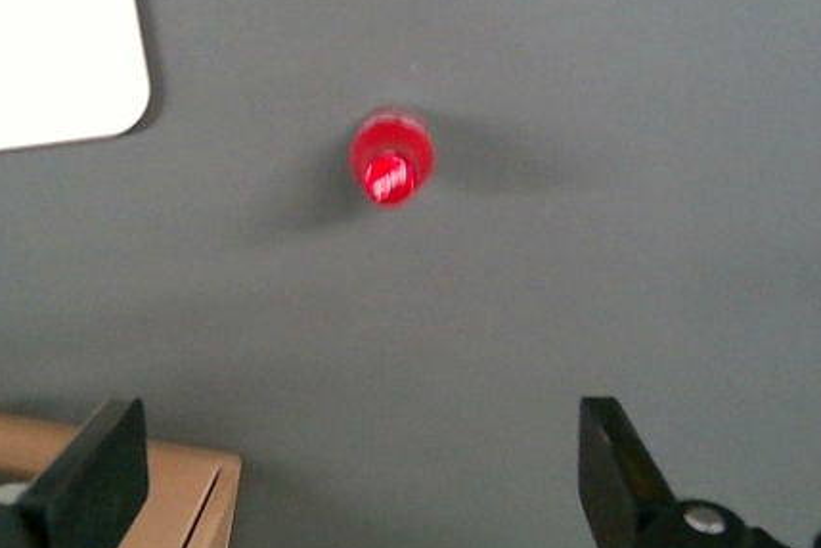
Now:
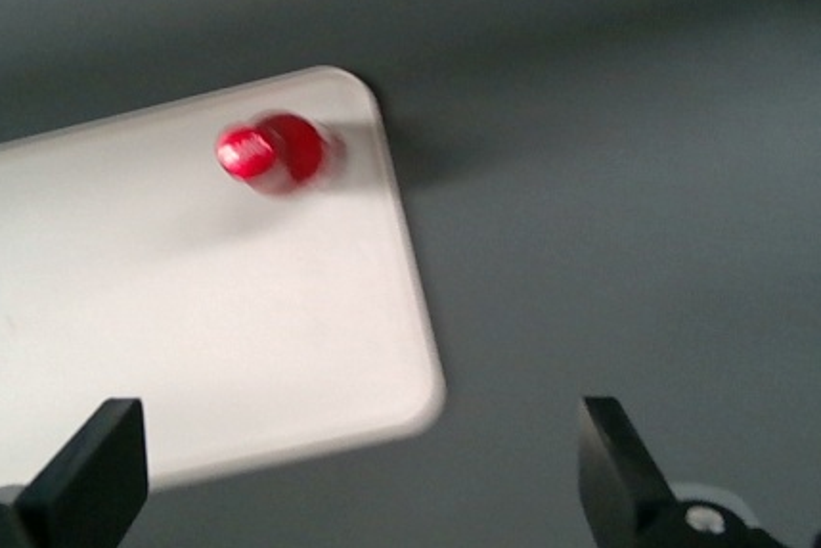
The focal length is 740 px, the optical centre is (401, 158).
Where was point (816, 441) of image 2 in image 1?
[498, 182]
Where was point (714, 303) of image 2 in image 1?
[422, 44]
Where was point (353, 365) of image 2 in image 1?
[69, 67]
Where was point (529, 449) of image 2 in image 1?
[233, 164]
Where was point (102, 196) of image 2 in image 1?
out of view
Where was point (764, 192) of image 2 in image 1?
out of view
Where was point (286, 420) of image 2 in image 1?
[1, 115]
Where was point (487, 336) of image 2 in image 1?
[201, 52]
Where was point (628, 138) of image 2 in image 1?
out of view
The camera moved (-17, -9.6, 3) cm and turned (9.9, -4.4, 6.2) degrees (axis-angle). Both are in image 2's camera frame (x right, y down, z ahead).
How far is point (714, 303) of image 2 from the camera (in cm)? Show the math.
In image 1: (422, 44)
Lens distortion: small
With the camera's turn undone = (422, 44) rotated by (-9.9, 4.4, -6.2) degrees = (473, 168)
Parallax in x = 473 − 714 = -241 px
Pixels from centre = 473 − 401 = 72 px
Depth = (focal length × move right − pixels from centre × move ahead) / parallax = (740 × (-17) − 72 × 3) / (-241) = (-12580 − 216) / (-241) = -12796 / (-241) = 53.1 cm
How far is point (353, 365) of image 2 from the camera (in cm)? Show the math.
In image 1: (69, 67)
Lens distortion: small
With the camera's turn undone = (69, 67) rotated by (-9.9, 4.4, -6.2) degrees = (135, 228)
Parallax in x = 135 − 353 = -218 px
Pixels from centre = 135 − 401 = -266 px
Depth = (focal length × move right − pixels from centre × move ahead) / parallax = (740 × (-17) − (-266) × 3) / (-218) = (-12580 − (-798)) / (-218) = -11782 / (-218) = 54.0 cm
